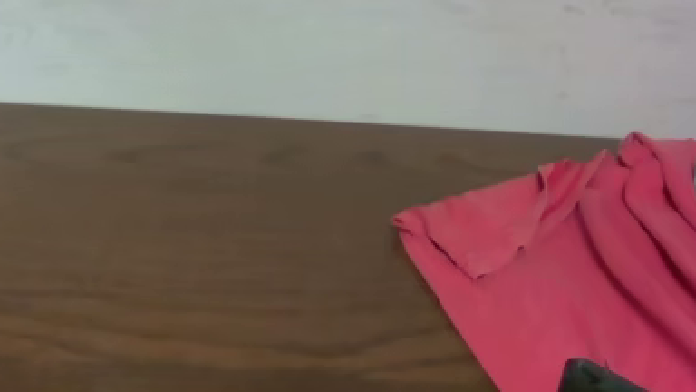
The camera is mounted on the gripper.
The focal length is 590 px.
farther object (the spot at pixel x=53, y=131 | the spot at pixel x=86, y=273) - the spot at pixel x=53, y=131
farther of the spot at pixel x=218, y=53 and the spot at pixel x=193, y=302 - the spot at pixel x=218, y=53
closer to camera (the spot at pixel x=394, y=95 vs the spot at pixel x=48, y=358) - the spot at pixel x=48, y=358
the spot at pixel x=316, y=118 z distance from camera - 596 millimeters
